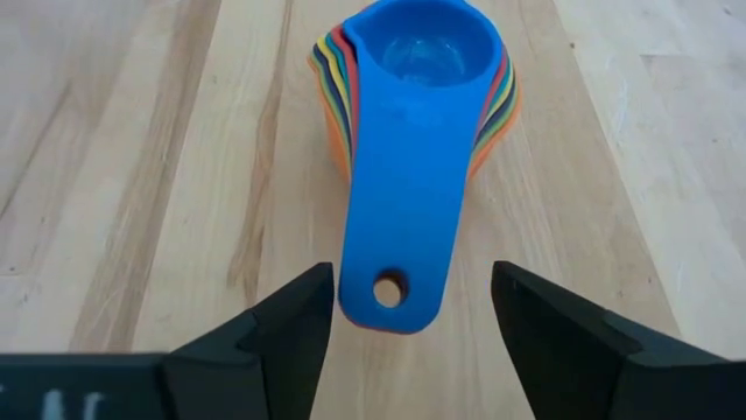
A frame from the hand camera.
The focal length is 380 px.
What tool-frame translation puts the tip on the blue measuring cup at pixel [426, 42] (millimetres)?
right 9 millimeters, up 66 millimeters, forward 58 millimeters
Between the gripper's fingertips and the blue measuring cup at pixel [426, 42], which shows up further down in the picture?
the gripper's fingertips
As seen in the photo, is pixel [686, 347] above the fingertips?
no
